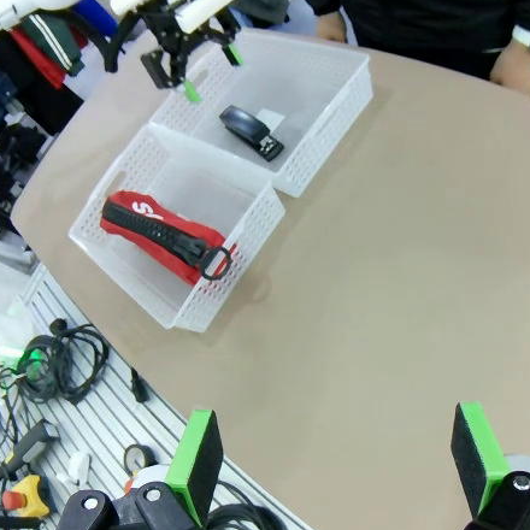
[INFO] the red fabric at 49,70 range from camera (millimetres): 1410
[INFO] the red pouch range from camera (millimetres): 479
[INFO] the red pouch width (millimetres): 62
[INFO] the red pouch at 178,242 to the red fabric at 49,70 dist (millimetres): 1635
